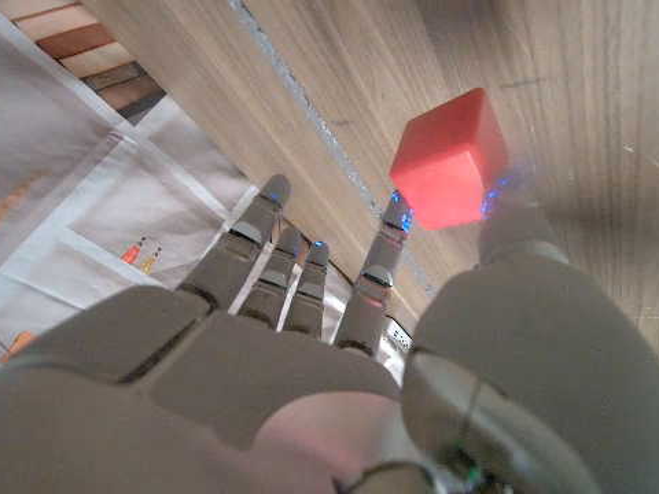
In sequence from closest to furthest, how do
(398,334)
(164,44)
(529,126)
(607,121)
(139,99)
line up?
(607,121) → (529,126) → (164,44) → (139,99) → (398,334)

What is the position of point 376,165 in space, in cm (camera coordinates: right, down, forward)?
(5.0, -7.8, 32.1)

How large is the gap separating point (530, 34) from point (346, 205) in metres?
0.28

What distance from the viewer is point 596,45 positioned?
15.0 cm

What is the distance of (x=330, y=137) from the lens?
1.074ft

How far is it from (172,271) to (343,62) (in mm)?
391

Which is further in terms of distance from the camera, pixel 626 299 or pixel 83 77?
pixel 83 77

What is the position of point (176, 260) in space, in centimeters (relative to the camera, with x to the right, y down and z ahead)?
(-23.7, 1.9, 49.1)

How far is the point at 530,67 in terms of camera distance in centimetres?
17.3

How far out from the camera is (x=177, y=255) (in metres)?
0.49

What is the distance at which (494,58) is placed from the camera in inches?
7.10

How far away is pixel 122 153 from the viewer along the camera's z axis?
434 millimetres

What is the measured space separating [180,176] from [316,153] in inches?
9.56

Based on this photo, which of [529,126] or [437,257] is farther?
[437,257]

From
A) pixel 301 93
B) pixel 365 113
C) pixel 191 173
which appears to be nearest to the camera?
pixel 365 113

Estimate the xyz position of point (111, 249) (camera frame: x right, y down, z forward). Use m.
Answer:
(-0.298, 0.003, 0.437)

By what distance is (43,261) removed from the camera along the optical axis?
15.50 inches

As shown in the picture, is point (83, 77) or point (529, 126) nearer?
point (529, 126)

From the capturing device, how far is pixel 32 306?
391 millimetres

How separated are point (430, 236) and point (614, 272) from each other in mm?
174

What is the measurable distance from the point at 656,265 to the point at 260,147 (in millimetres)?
426

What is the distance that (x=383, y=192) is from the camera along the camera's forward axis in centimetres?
35.2

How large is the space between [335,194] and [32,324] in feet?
1.33
